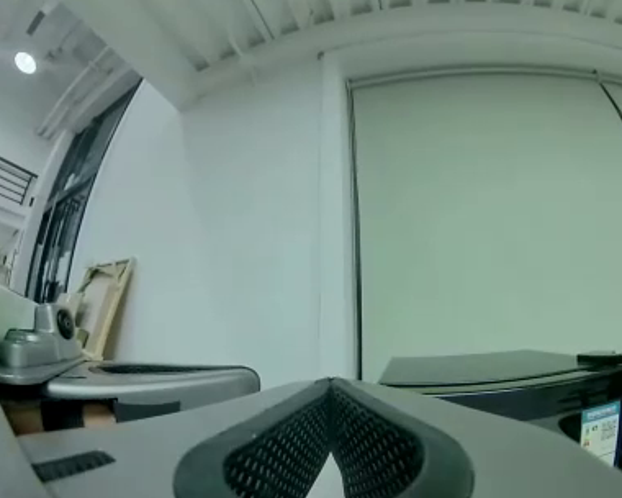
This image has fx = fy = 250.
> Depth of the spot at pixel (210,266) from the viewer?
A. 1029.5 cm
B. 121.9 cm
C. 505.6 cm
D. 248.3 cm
B
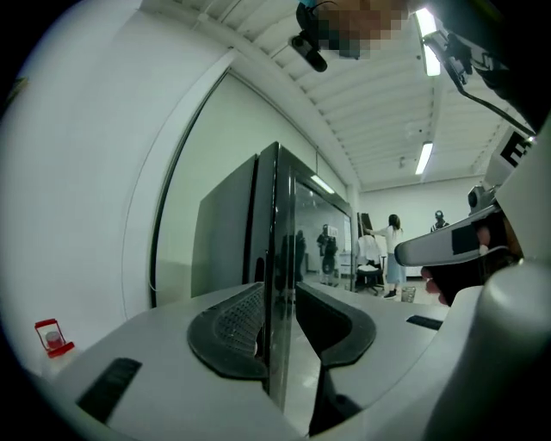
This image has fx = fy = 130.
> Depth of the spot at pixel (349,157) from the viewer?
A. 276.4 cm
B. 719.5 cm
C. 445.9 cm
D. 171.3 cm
A
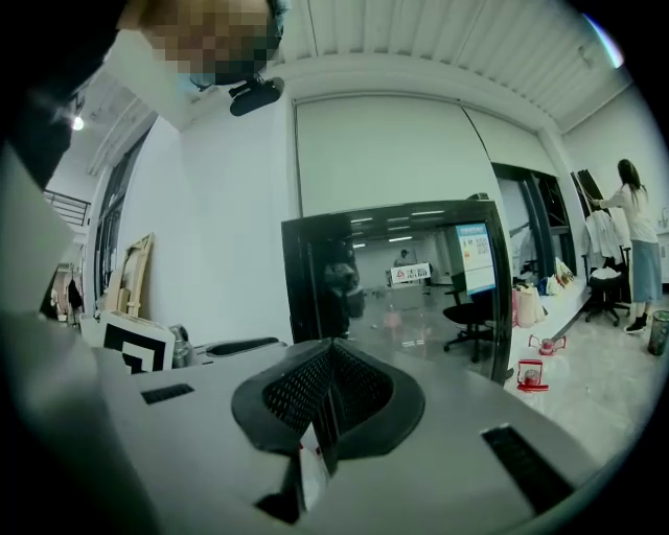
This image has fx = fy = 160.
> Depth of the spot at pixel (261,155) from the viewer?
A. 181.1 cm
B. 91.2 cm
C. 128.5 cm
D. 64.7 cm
B
